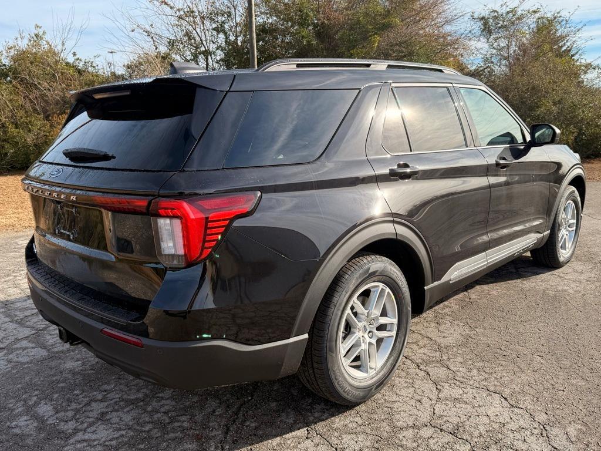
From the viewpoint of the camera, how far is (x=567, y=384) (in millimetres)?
2758

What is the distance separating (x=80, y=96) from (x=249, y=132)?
114cm

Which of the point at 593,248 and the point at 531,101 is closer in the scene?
the point at 593,248

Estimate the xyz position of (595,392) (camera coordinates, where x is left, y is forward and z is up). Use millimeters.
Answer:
(-1645, 2670, -931)

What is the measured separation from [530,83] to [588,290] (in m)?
12.5

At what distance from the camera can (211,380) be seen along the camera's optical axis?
2045mm

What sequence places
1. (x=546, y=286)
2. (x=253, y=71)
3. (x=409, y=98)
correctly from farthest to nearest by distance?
(x=546, y=286) > (x=409, y=98) > (x=253, y=71)

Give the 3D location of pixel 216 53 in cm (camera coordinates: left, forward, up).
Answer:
(296, 1684, 604)

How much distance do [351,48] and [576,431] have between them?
50.9 feet

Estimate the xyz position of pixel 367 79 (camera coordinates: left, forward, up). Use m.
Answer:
(-0.38, 2.74, 0.84)

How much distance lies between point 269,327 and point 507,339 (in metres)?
2.02

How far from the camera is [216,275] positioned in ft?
6.38

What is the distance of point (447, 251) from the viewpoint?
3072 millimetres

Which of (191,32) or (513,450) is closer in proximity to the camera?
(513,450)

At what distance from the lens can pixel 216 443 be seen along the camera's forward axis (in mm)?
2334

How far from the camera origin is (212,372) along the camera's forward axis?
2025 mm

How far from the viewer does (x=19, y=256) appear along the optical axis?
5.68 m

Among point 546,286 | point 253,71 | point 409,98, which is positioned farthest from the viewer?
point 546,286

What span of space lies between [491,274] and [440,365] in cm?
205

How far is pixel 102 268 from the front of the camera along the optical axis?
7.23ft

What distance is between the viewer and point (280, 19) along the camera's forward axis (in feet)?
53.3

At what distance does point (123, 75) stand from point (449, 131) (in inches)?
549
